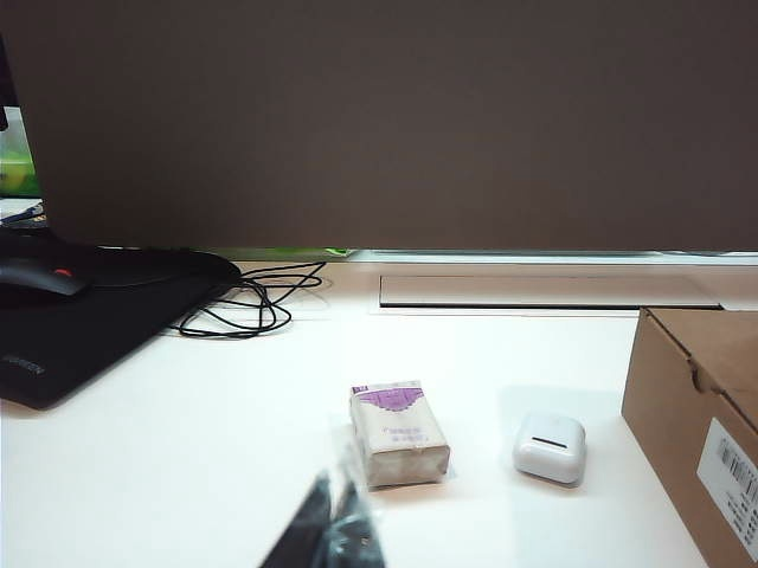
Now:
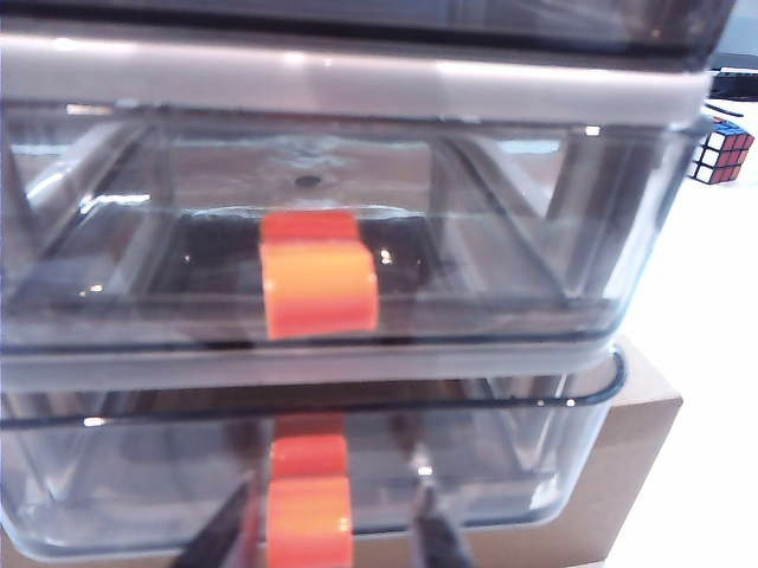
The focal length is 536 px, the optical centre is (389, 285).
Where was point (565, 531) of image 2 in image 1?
out of view
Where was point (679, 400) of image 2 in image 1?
out of view
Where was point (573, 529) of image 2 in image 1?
out of view
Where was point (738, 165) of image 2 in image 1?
out of view
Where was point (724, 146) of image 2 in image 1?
out of view
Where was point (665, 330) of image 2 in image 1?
out of view
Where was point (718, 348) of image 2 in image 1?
out of view
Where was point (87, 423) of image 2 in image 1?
out of view
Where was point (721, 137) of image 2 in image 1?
out of view
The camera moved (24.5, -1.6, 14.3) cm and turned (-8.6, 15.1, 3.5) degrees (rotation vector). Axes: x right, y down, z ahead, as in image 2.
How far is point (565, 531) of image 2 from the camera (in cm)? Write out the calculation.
Match in image 1: out of view, so can't triangulate
Depth ≈ 21.1 cm
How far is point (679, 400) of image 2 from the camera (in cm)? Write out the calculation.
Match in image 1: out of view, so can't triangulate
Depth ≈ 18.3 cm
